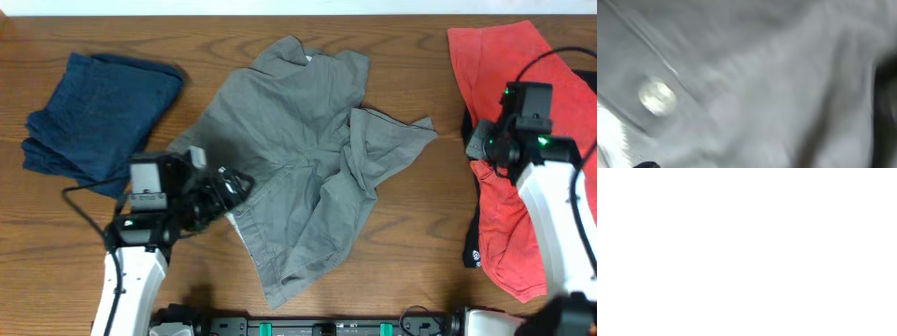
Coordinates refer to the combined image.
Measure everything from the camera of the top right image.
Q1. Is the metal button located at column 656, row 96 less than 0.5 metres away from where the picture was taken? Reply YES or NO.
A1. YES.

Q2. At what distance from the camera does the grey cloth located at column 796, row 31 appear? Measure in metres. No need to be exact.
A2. 0.25 metres.

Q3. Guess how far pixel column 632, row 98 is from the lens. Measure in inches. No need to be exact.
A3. 8 inches.

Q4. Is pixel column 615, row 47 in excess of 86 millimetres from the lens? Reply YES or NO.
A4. YES.

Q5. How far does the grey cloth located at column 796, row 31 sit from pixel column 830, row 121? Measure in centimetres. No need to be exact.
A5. 9 centimetres.

